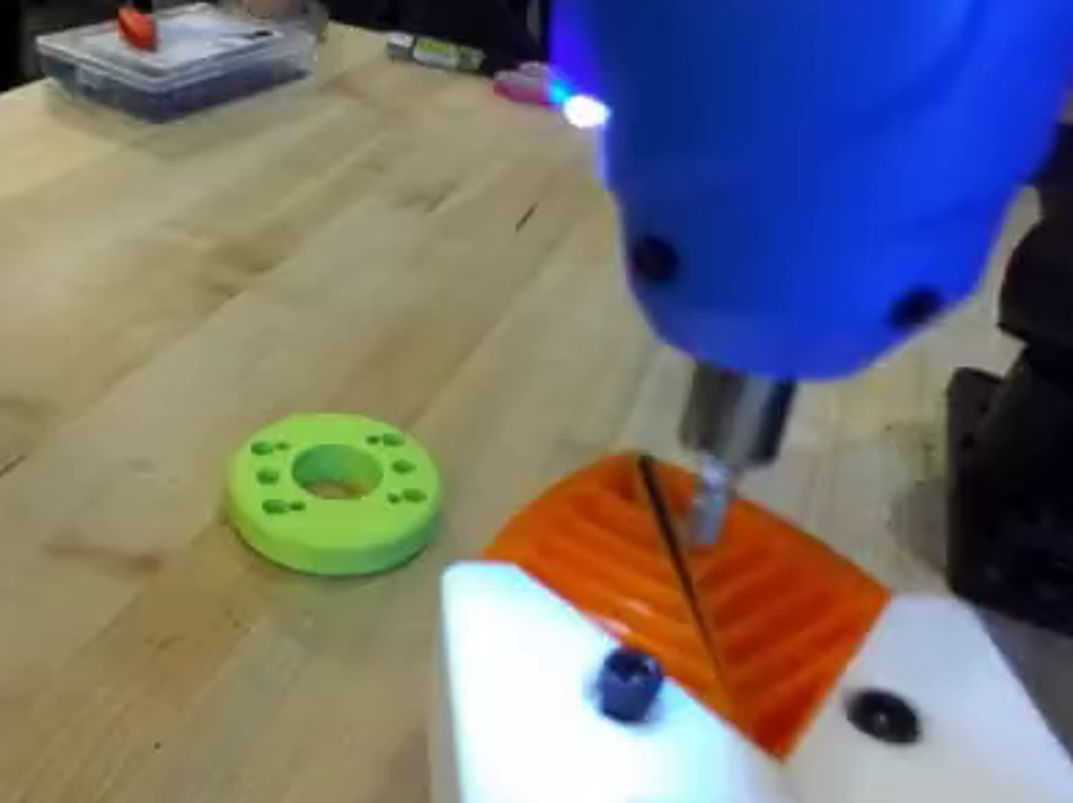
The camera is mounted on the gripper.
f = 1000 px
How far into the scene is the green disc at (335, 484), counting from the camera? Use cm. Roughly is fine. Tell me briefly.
The camera is separated from the green disc at (335, 484) by 43cm.
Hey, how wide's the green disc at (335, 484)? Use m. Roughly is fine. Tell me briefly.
The breadth of the green disc at (335, 484) is about 0.08m.
